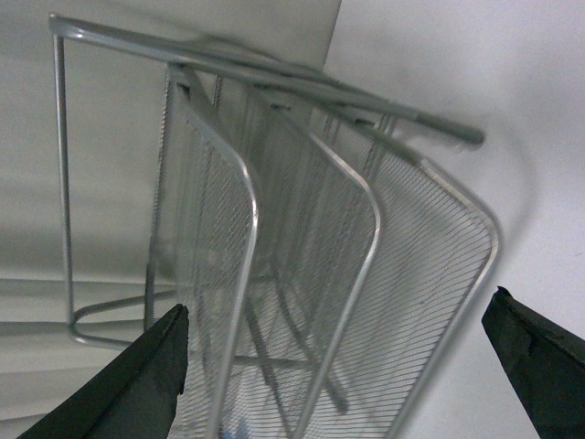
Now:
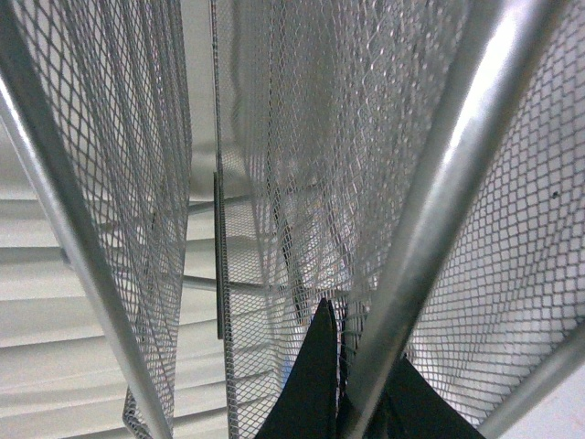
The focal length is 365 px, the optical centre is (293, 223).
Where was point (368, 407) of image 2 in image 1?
on the gripper
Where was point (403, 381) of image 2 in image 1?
on the gripper
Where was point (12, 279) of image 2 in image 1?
out of view
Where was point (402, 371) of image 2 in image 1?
on the gripper
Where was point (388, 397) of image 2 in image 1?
on the gripper
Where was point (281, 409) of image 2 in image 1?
on the gripper
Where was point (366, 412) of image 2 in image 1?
on the gripper
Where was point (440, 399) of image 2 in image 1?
on the gripper
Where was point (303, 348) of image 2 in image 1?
on the gripper
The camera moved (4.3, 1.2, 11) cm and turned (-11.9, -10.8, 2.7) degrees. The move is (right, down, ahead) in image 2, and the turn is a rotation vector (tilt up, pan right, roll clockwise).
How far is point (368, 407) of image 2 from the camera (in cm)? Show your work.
Match in image 1: it moves with the camera, so can't triangulate
Depth ~ 6.9 cm
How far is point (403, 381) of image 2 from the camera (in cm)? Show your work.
Match in image 1: it moves with the camera, so can't triangulate
Depth ~ 6.7 cm
